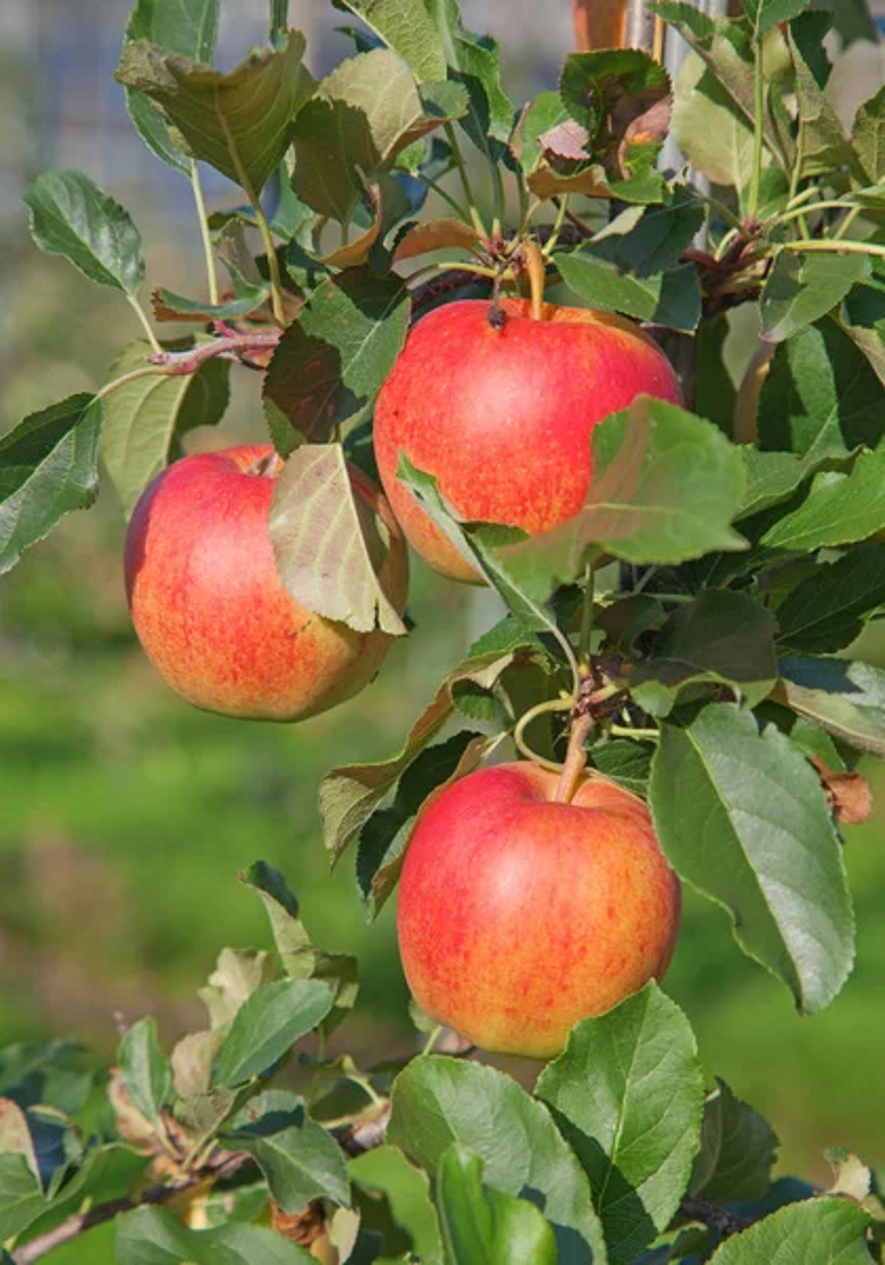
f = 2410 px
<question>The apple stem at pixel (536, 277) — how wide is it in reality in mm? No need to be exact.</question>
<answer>approx. 4 millimeters</answer>
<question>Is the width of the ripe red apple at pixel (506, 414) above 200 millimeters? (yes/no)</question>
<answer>no</answer>
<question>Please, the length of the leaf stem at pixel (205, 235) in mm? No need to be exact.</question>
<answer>approx. 43 millimeters</answer>
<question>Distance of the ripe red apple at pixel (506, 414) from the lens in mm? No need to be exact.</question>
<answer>approx. 632 millimeters</answer>
